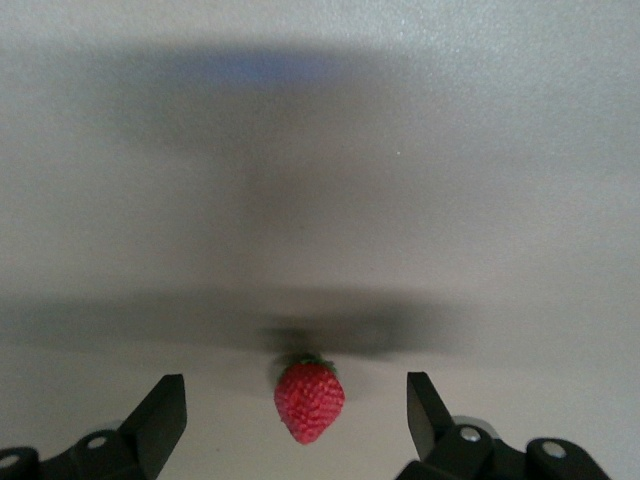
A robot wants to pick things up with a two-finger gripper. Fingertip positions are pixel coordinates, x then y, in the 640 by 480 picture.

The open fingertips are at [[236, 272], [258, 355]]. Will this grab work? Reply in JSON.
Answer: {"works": false, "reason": "misses"}

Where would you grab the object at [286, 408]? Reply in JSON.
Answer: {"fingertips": [[258, 393], [361, 382]]}

